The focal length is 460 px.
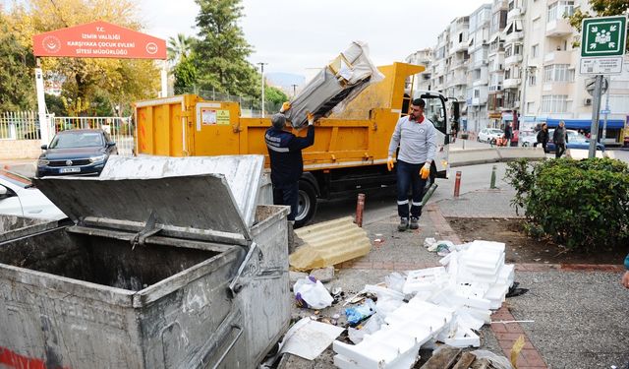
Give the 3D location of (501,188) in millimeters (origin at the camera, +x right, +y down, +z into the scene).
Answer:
(4702, 99, 11570)

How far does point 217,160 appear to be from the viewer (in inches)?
132

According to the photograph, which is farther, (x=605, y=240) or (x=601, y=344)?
(x=605, y=240)

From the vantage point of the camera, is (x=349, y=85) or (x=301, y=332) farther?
(x=349, y=85)

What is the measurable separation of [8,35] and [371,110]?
26.7 m

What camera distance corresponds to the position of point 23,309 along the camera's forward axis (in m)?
2.43

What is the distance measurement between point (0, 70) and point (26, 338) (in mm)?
30755

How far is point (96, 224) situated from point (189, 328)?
1.55 meters

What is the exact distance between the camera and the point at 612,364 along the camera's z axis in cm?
324

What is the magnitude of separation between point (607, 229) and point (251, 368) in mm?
4654

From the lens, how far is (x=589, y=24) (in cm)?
619

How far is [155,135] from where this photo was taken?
7.34 m

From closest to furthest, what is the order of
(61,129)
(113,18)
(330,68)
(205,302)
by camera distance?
(205,302) → (330,68) → (61,129) → (113,18)

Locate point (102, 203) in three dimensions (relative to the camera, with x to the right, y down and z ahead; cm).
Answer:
(-149, 13, 324)

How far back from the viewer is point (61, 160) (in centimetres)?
1265

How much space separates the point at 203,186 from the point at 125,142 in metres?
19.0

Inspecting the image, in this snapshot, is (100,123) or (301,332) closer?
(301,332)

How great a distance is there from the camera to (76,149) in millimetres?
13320

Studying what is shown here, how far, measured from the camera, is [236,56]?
40719 mm

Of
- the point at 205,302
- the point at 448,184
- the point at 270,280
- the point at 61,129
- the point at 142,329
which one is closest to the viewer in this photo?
the point at 142,329

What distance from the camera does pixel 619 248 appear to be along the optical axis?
5.82m

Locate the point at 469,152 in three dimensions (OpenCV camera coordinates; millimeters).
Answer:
(6374, -1335, 18969)

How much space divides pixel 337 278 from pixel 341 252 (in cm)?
42
